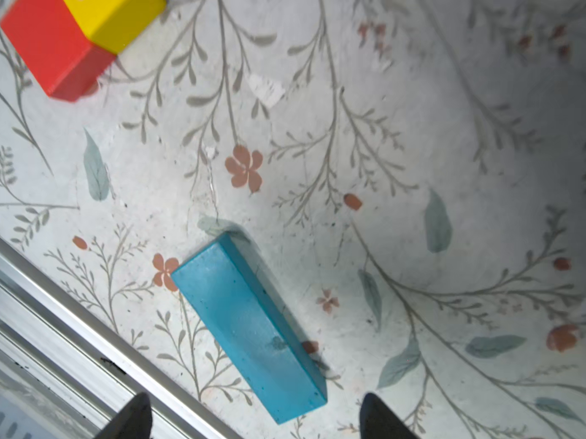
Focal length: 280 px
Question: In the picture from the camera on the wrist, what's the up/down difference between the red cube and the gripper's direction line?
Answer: up: 0.098m

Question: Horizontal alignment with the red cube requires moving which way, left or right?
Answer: left

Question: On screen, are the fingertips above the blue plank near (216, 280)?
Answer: no

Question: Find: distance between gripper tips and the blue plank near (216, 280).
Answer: 0.052m

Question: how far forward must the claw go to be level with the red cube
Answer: 0.068m

